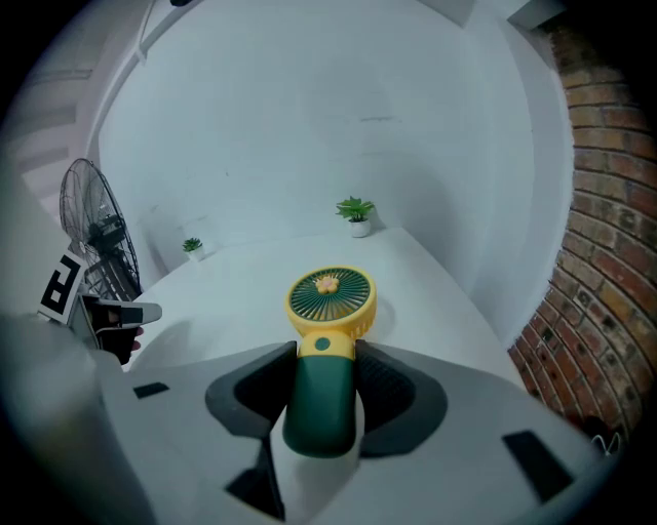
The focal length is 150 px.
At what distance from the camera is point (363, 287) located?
0.379 feet

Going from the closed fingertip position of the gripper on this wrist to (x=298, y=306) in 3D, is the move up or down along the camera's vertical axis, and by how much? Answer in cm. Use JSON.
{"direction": "up", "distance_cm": 2.3}

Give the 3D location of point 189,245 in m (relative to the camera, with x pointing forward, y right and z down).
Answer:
(0.412, -0.462, -0.069)

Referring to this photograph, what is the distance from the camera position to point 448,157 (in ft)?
0.990

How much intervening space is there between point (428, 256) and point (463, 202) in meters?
0.277

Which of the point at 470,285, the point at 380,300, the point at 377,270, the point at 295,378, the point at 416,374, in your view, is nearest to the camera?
the point at 416,374

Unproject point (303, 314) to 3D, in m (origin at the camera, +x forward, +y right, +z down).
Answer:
(0.110, -0.018, 0.035)

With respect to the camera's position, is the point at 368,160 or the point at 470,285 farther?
the point at 470,285

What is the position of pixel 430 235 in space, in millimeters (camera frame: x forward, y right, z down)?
(410, 304, -92)

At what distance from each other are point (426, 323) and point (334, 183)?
0.385 meters

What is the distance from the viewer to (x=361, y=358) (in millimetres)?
91

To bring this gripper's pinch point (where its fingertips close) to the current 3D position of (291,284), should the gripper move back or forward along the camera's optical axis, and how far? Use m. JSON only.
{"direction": "forward", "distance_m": 0.148}

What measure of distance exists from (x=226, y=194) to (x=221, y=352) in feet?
1.625

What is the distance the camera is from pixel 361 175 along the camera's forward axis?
36.8 centimetres

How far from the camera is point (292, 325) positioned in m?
0.175

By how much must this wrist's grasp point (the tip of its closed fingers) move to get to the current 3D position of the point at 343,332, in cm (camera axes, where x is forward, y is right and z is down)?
(-0.3, 1.7, -0.6)

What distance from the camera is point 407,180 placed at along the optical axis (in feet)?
1.162

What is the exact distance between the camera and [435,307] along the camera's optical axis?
0.529 ft

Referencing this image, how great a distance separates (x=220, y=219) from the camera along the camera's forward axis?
48.2 cm

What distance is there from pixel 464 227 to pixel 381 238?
11.41 inches

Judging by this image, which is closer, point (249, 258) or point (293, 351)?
point (293, 351)

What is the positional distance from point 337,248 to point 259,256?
0.205m

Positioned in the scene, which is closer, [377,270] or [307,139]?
[377,270]

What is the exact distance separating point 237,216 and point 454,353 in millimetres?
609

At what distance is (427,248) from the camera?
42.9 centimetres

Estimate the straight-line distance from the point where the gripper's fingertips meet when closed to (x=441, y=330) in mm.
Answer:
127

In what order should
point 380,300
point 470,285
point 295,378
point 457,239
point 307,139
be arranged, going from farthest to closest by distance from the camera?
point 470,285
point 457,239
point 307,139
point 380,300
point 295,378
